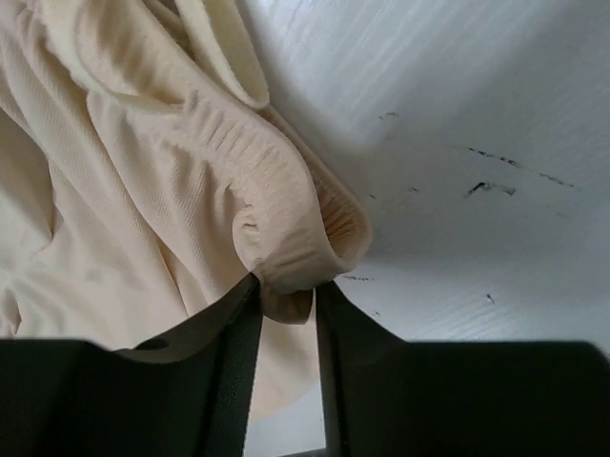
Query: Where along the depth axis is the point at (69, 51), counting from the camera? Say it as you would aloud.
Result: Twelve centimetres
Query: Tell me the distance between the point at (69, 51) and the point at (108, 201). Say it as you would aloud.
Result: Seven centimetres
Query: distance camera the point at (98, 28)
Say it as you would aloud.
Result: Eleven centimetres
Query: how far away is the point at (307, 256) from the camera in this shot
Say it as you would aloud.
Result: Thirteen centimetres
